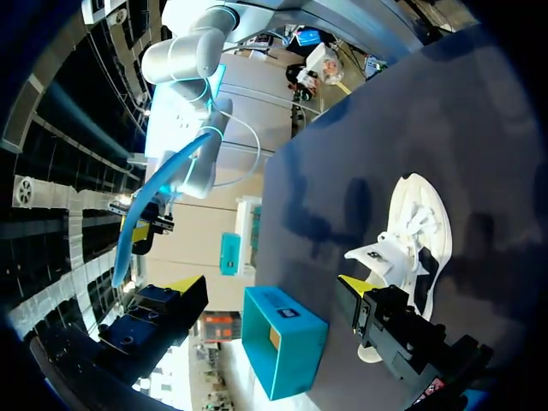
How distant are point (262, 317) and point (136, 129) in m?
6.382

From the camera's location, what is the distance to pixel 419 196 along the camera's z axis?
0.192 m

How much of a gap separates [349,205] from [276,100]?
2472 mm

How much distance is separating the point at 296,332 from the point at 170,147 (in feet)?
6.041

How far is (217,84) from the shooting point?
1.357m

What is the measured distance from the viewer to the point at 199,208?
2091 millimetres

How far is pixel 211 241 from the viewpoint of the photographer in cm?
219.4

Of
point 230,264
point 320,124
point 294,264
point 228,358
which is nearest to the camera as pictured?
point 320,124

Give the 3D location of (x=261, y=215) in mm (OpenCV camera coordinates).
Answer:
(-60, 31, 1028)

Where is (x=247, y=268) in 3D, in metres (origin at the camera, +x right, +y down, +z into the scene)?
(-0.258, 0.623, 1.847)

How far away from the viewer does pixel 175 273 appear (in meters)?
2.057

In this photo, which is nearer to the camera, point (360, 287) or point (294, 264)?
point (360, 287)

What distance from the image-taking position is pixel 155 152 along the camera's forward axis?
150.2 centimetres

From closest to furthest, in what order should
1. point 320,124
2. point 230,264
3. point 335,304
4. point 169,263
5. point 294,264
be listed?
point 335,304
point 320,124
point 294,264
point 230,264
point 169,263

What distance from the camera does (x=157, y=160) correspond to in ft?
5.736

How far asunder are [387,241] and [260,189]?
7.129ft

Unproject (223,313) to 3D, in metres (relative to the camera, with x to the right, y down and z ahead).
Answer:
(-1.105, 2.383, 3.560)

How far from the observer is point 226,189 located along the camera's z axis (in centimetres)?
218.5

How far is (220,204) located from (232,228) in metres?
0.342

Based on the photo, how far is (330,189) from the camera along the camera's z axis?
486mm

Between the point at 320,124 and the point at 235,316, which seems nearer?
the point at 320,124

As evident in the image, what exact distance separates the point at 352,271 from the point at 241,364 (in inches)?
222.77

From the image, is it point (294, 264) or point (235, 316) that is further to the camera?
point (235, 316)
